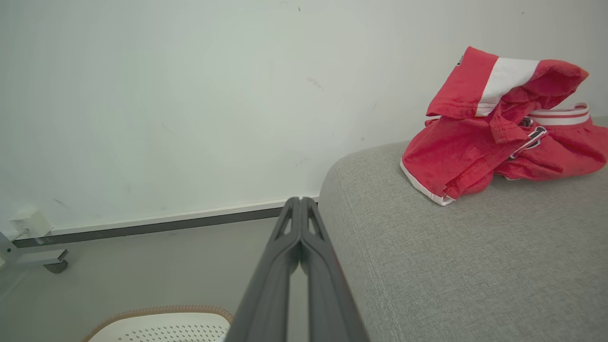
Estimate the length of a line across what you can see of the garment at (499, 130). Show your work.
True size ≈ 14.5 cm
Edge pixels: (482, 51), (511, 179)
Apparent size = sqrt((511 - 482)^2 + (179 - 51)^2) = 131 px
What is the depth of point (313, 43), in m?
0.55
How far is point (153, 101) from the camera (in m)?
0.60
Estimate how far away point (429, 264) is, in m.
0.22
